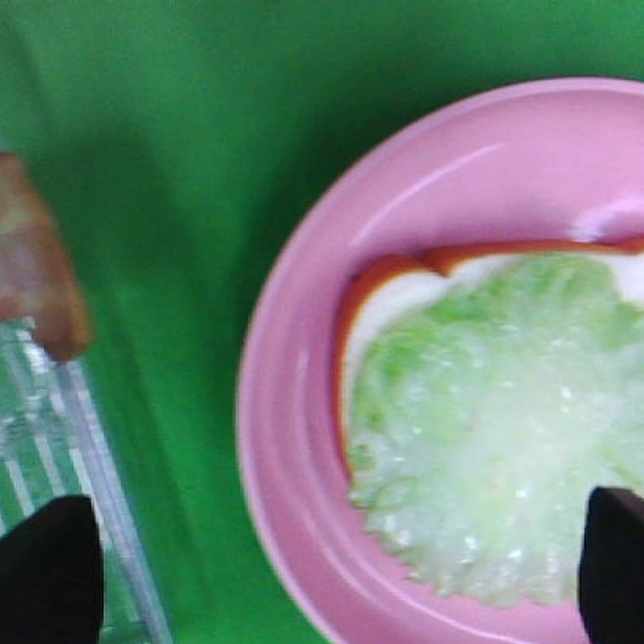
### What is the up/down distance the TCP must travel in the tool frame to align with the plate located at 610,161?
up: 0.039 m

